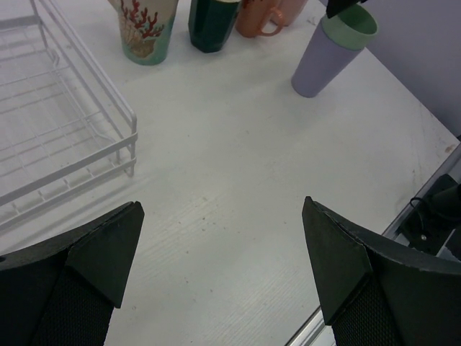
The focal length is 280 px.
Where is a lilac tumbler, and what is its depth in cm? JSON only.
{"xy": [341, 36], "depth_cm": 42.7}
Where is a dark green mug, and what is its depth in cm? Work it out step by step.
Location: (212, 17)
Opposite edges: (189, 26), (233, 26)
Size in pixels = 233 - 189 = 44 px
Actual size ≈ 7.8 cm
Depth = focal length × actual size / size in pixels = 280 × 7.8 / 44 = 49.6 cm
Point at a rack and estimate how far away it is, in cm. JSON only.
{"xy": [69, 135], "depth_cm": 38.0}
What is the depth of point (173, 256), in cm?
35.1
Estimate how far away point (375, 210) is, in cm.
48.1
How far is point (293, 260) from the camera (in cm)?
39.6
